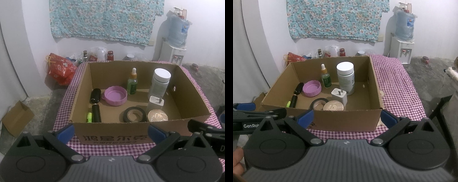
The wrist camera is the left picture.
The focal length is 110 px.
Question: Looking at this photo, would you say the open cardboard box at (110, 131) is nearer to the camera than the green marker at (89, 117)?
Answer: Yep

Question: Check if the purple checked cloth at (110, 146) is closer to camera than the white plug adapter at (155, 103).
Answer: Yep

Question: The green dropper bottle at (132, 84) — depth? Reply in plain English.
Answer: Close to 0.414 meters.

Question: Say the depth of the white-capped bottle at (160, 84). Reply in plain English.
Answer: Somewhere near 0.356 meters.

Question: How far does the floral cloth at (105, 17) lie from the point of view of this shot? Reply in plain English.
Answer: I'd estimate 1.149 meters.

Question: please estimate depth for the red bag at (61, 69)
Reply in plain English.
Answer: 0.958 meters, roughly.

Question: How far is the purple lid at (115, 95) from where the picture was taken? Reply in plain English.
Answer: Estimated at 0.425 meters.

